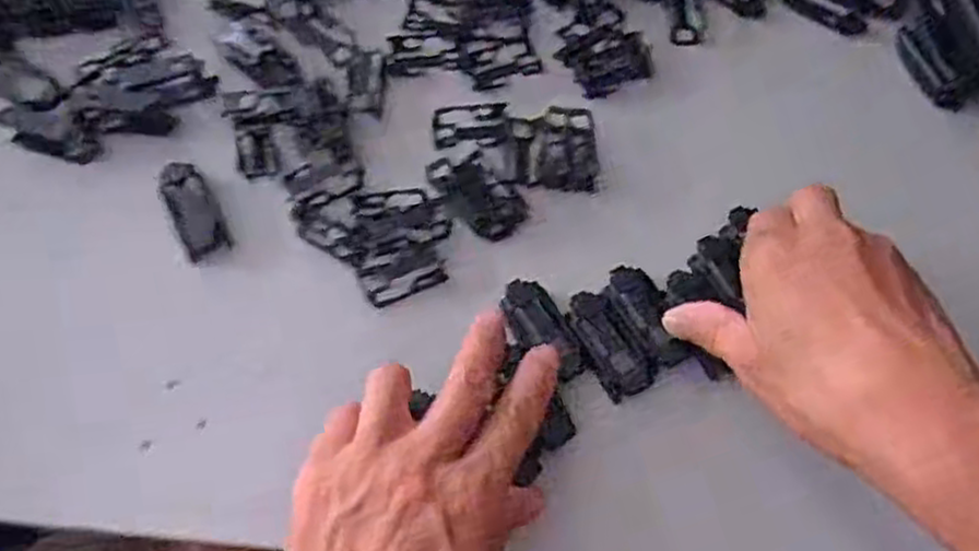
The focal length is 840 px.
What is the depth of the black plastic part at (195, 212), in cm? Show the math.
Edge pixels: (170, 162), (210, 253)
Physical size ≈ 4.8 cm
Size in pixels = √((210 - 170)² + (253 - 162)²) = 99 px
Depth = focal length × physical size / size in pixels = 840 × 4.8 / 99 = 40.7 cm
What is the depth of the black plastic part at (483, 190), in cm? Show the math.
Edge pixels: (439, 158), (515, 230)
Physical size ≈ 5.0 cm
Size in pixels = √((515 - 439)² + (230 - 158)²) = 105 px
Depth = focal length × physical size / size in pixels = 840 × 5.0 / 105 = 40.0 cm
